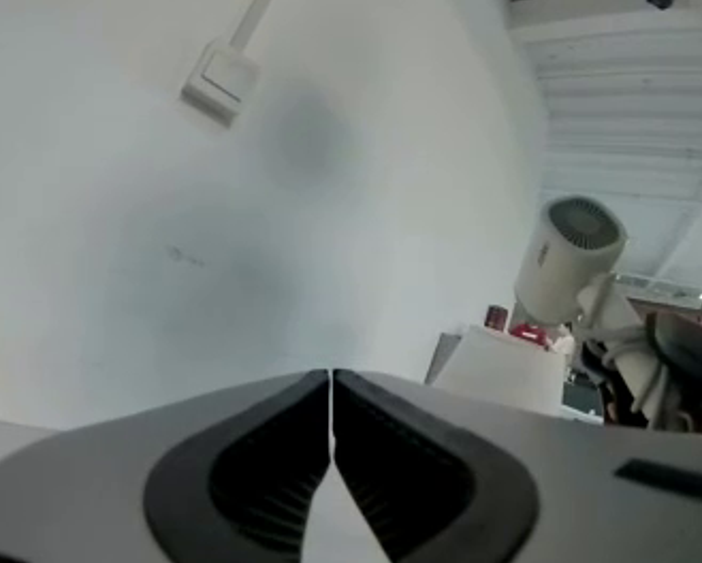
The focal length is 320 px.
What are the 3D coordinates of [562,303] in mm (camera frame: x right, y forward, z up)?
(183, 259, -25)

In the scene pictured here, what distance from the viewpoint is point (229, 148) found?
1.467 feet

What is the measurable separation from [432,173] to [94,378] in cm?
89.8

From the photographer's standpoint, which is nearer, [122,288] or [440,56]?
[122,288]

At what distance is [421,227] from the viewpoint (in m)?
0.894

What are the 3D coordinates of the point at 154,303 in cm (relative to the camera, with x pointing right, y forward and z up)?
(-28.8, 43.4, -4.2)

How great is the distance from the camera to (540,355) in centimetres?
39.5

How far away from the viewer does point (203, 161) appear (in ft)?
1.392

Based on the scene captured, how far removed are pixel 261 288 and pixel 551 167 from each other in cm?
284.3

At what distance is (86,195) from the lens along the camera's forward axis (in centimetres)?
32.4

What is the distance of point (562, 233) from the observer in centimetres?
23.0

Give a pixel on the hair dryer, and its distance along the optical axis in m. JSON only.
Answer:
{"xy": [566, 261], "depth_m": 0.228}

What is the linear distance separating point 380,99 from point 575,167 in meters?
2.531

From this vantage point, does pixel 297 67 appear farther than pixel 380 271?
No

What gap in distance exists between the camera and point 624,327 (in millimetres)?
202

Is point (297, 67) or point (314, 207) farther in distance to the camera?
point (314, 207)

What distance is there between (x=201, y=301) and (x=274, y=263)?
14.5 centimetres

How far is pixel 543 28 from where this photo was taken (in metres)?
1.024
